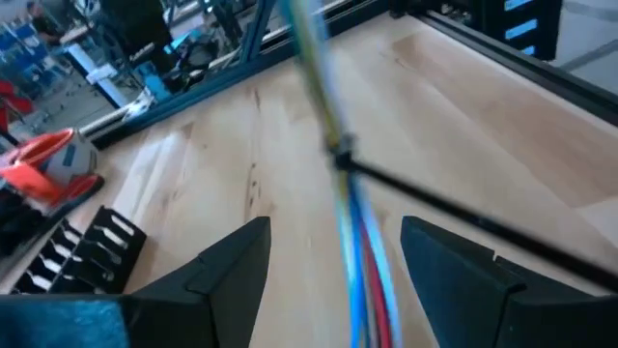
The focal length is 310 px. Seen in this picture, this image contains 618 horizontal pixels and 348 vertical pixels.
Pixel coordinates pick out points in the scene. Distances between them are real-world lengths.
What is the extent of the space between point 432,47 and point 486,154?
0.176m

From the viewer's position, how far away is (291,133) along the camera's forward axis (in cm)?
30.9

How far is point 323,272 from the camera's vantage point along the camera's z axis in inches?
7.16

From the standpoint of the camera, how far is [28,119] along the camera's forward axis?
4.011 metres

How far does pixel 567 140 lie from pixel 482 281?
168 mm

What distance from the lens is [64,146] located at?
0.429m

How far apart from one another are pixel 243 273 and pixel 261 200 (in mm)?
183

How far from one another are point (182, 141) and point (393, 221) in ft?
1.023

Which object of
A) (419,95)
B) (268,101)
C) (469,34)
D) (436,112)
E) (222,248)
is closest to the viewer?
(222,248)

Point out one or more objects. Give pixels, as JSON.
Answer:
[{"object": "cables", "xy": [356, 253]}, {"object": "black zip tie", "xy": [340, 161]}]

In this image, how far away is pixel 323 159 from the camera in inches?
10.23

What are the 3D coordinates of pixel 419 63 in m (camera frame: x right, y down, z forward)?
(0.109, -0.113, 0.312)

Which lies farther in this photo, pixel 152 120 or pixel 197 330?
pixel 152 120

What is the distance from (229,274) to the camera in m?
0.065

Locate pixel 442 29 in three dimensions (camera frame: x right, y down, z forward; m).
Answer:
(0.145, -0.161, 0.341)

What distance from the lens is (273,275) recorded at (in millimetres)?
195

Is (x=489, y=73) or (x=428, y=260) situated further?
(x=489, y=73)

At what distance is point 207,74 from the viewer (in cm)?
49.2
